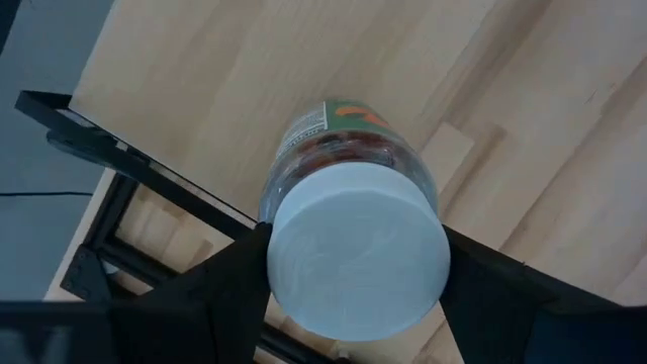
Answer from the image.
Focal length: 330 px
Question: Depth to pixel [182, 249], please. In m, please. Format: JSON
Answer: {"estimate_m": 0.382}

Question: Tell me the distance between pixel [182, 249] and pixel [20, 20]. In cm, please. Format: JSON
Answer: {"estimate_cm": 132.8}

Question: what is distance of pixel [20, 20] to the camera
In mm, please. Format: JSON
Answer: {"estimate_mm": 1128}

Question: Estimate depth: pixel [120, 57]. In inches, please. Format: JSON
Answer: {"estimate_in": 7.8}

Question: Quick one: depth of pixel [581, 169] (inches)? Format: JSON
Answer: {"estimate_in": 13.6}

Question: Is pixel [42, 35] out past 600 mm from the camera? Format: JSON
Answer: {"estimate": true}

